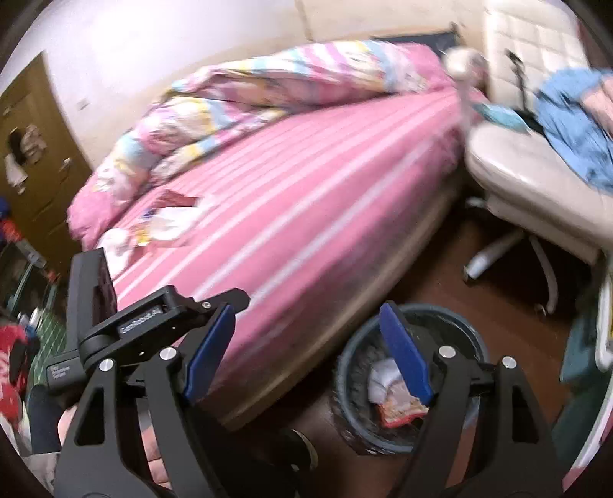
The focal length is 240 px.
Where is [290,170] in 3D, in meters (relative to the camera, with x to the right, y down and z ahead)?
(-0.035, -0.160, 0.481)

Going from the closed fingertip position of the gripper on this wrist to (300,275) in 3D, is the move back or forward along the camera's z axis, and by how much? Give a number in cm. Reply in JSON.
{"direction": "forward", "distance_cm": 24.8}

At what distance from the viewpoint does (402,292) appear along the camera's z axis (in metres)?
0.761

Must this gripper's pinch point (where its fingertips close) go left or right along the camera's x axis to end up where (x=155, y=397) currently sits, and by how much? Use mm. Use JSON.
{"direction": "left", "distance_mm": 47}

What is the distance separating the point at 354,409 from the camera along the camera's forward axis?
322 mm

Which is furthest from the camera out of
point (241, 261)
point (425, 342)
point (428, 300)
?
point (428, 300)

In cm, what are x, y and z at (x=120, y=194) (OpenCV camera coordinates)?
(-69.2, -19.4, 65.7)

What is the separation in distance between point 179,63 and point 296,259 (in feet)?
6.714

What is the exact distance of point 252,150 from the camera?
0.655 m

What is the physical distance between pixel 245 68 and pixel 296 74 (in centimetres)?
18.6

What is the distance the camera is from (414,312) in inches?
16.11

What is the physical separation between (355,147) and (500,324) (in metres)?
0.711

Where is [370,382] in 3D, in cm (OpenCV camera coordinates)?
(15.0, 32.5, 48.5)

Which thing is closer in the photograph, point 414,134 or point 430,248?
point 414,134

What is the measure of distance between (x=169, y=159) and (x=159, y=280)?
55.0 cm

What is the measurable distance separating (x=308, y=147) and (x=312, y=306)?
38.0 centimetres

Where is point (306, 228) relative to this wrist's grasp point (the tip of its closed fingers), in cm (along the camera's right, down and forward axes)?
(-0.2, -6.7, 26.7)

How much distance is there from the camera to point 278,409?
1.963 ft

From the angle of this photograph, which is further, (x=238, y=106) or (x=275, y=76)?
(x=238, y=106)

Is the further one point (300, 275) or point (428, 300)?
point (428, 300)

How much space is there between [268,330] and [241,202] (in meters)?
0.245

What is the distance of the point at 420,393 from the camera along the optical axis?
63 mm

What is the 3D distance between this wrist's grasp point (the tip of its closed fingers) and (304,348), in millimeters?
367

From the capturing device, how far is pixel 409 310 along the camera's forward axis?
41.0 centimetres

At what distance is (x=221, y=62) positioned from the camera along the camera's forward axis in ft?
4.948

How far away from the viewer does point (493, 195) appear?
0.421 metres

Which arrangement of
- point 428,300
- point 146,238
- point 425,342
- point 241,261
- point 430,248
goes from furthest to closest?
point 430,248, point 428,300, point 146,238, point 241,261, point 425,342
